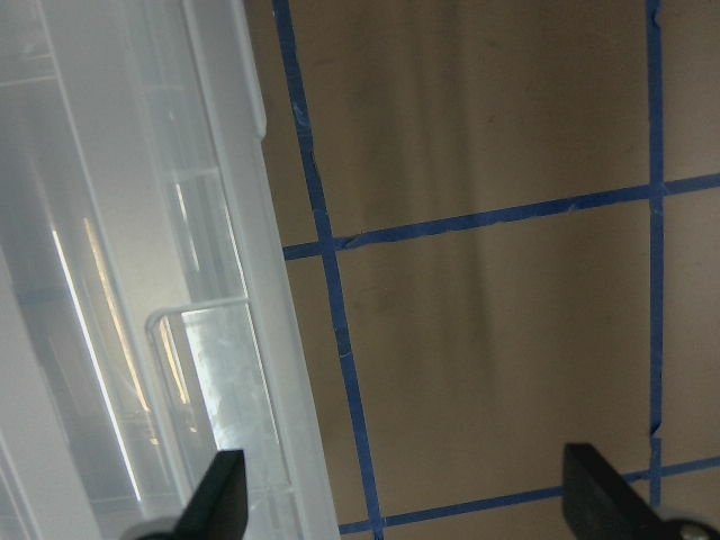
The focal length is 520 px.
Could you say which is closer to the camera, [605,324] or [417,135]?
[417,135]

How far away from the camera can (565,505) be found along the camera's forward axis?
5.71 inches

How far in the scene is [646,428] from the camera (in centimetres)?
42.5

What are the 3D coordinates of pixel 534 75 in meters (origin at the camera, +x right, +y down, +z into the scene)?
(0.113, -0.128, 0.344)

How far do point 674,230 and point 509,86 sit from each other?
0.163 m

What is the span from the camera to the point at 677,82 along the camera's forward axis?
35.1cm

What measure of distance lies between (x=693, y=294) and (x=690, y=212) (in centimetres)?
6.4

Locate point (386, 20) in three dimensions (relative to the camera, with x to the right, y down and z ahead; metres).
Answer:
(0.015, -0.157, 0.329)

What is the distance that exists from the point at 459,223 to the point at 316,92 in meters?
0.131

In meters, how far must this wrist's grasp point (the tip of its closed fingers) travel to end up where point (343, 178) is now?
0.230

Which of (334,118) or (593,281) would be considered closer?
(334,118)

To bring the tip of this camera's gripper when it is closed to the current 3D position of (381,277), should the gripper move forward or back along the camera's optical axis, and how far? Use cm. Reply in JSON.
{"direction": "forward", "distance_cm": 21.5}

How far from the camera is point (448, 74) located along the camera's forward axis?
0.340 metres

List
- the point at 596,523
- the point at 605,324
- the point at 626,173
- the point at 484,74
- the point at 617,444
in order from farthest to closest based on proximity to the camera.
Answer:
1. the point at 617,444
2. the point at 605,324
3. the point at 626,173
4. the point at 484,74
5. the point at 596,523

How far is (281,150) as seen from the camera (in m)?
0.347

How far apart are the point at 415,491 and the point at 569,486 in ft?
1.028

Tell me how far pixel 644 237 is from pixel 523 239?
0.090 meters

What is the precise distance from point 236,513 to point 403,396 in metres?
0.277

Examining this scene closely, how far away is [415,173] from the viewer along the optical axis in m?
0.357

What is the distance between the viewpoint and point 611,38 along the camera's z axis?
1.118 feet

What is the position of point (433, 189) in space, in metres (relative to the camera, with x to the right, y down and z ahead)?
(0.049, -0.055, 0.360)

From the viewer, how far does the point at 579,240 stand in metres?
0.377

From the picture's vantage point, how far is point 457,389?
1.328ft

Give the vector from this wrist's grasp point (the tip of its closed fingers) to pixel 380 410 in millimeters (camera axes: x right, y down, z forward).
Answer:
(3, 51, 245)

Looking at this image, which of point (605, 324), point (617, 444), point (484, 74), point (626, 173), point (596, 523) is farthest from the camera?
point (617, 444)

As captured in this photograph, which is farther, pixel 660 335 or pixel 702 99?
pixel 660 335

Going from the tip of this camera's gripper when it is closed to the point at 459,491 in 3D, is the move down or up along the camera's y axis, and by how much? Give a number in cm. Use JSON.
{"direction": "down", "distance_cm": 12.5}
